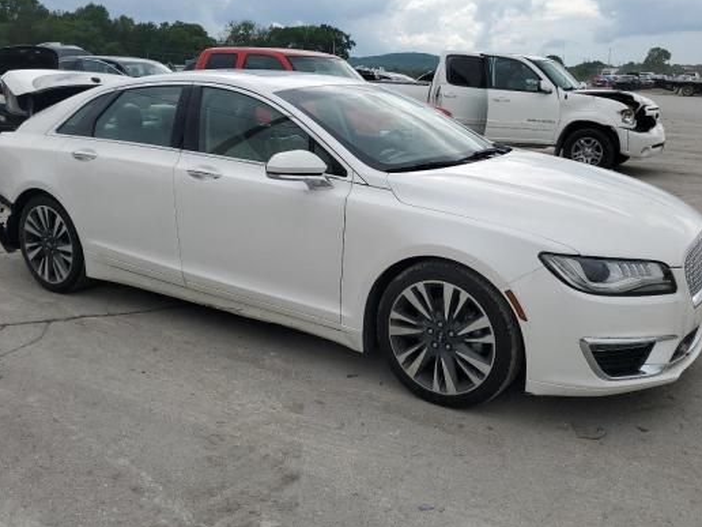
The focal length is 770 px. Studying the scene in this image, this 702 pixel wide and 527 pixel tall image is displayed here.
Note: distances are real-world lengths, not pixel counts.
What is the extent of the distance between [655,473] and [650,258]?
0.93 metres

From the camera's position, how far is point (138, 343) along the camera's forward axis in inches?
179

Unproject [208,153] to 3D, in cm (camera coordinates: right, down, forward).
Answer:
(-82, -64, 444)

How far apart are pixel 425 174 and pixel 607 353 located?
4.07 ft

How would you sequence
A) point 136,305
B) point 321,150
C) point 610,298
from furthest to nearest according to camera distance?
point 136,305
point 321,150
point 610,298

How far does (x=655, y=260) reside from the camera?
343 cm

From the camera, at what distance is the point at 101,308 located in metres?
5.13

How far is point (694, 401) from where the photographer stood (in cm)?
385

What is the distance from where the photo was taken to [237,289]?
4322 mm

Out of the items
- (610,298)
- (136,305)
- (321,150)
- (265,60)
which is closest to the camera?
(610,298)

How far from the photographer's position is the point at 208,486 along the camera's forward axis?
3077 millimetres

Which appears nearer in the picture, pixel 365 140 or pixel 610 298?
pixel 610 298

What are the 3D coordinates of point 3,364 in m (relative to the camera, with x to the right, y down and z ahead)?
(-1.90, 0.55, 4.22)

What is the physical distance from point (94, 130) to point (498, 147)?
2641 millimetres

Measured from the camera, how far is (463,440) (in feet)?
11.3

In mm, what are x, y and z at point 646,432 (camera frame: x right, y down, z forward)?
(1366, 778, 3546)

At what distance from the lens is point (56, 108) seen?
17.7ft

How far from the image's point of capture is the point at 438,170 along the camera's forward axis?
401 cm

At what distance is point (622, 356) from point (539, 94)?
8797mm

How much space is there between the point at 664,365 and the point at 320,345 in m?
1.92

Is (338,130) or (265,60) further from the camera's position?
(265,60)

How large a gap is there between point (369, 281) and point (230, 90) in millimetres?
1494
